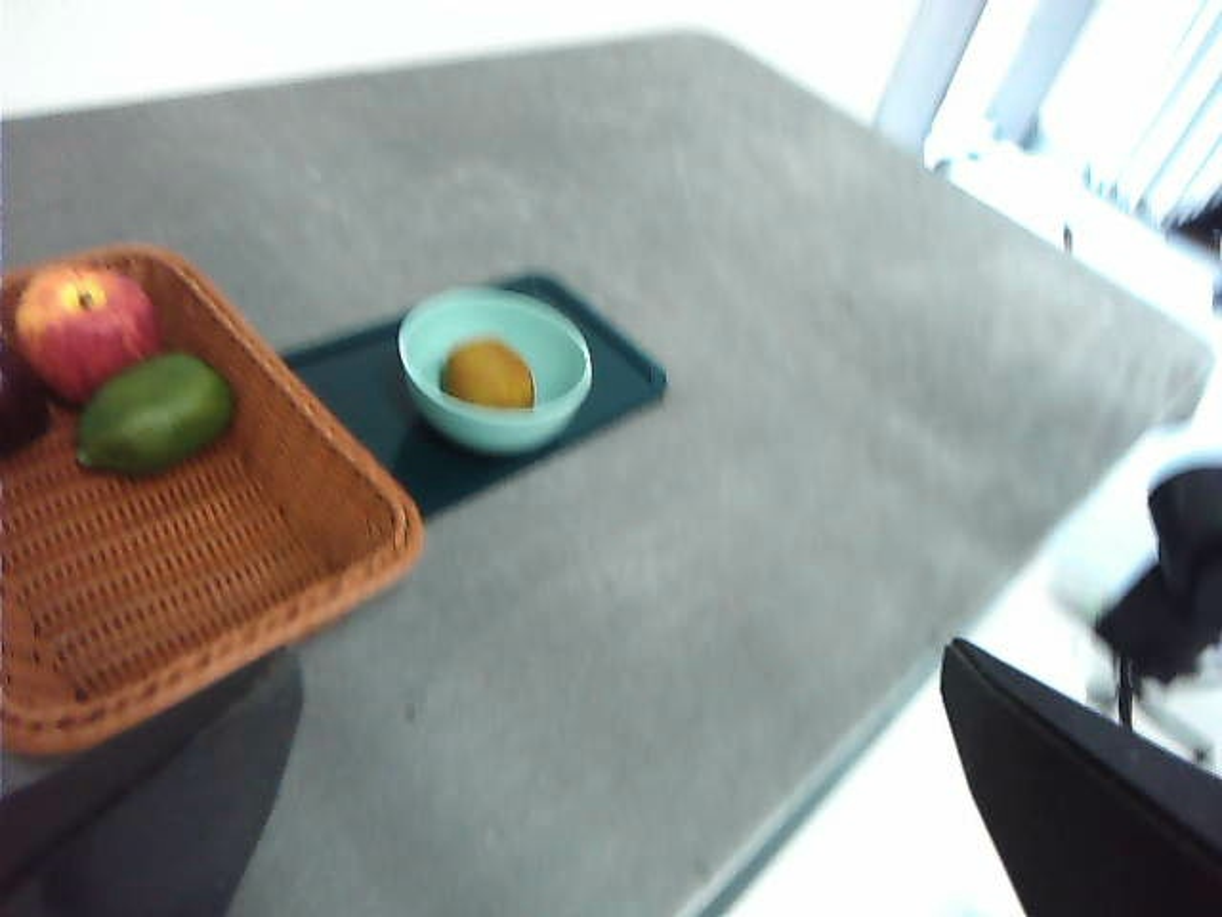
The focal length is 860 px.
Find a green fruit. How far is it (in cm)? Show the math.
Position in the image: (167, 405)
Endpoints: (125, 371), (175, 463)
Span in the image = sqrt((175 - 125)^2 + (463 - 371)^2) = 105 px
True span: about 5.4 cm
Depth = focal length * true span / span in the image = 860 * 5.4 / 105 = 44.2 cm
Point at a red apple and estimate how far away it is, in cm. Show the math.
Position in the image: (86, 319)
Endpoints: (47, 269), (116, 371)
Span in the image = sqrt((116 - 47)^2 + (371 - 269)^2) = 123 px
True span: about 6.9 cm
Depth = focal length * true span / span in the image = 860 * 6.9 / 123 = 48.2 cm
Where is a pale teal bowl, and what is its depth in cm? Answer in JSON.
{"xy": [464, 314], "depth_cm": 58.4}
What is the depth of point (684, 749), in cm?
45.1
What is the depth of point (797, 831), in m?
0.436
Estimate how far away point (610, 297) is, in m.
0.725
